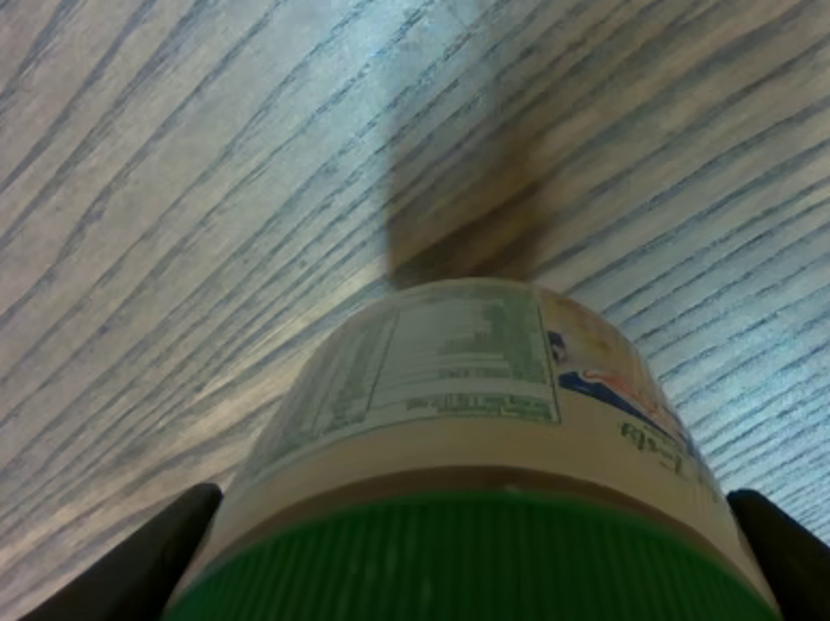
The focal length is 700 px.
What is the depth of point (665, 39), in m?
0.142
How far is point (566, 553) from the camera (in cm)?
6.1
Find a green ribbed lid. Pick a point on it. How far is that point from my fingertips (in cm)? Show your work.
Where the fingertips would meet: pixel (495, 525), depth ≈ 9.5 cm
Green ribbed lid: pixel (439, 574), depth ≈ 5.7 cm
Ahead = object depth - fingertip depth = 5.7 - 9.5 = -3.8 cm
Right of the fingertips ≈ -0.5 cm
Down from the fingertips ≈ -1.0 cm
Total distance = √(ahead² + right² + down²) = √((-3.8)² + (-0.5)² + (-1.0)²) = 4.0 cm
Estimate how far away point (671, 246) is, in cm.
15.8
